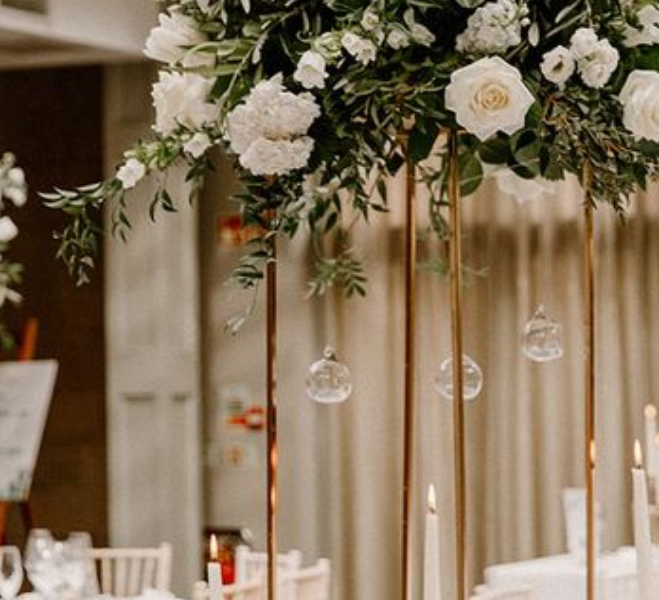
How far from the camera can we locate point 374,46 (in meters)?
2.37

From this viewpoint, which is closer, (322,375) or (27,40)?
(322,375)

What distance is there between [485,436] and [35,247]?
3.04 m

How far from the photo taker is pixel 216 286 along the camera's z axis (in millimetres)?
10864

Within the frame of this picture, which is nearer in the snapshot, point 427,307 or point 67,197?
point 67,197

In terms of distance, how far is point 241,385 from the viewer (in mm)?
10724

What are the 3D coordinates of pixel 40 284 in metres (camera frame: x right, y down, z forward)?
(-1.69, -0.09, 11.58)

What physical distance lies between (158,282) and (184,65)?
313 inches

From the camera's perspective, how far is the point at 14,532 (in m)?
10.9

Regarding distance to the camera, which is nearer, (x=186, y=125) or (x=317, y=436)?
(x=186, y=125)

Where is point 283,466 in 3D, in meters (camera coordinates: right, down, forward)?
(-0.25, 0.91, 10.79)

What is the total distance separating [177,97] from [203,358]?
27.4ft

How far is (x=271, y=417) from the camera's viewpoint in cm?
252

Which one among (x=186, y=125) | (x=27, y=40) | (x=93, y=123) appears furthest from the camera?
(x=93, y=123)

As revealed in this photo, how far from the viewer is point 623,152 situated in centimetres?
255

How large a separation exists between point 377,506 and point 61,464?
1978mm

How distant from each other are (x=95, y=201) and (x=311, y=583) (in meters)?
4.29

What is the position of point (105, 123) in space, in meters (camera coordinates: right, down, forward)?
(-1.22, -0.96, 10.74)

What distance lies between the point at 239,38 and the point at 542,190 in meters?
0.50

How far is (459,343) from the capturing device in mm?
2614

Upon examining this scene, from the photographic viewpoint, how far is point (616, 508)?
33.0ft

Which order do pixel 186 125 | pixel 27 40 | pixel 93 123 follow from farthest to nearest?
pixel 93 123 > pixel 27 40 > pixel 186 125

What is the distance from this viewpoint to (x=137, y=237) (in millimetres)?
10485
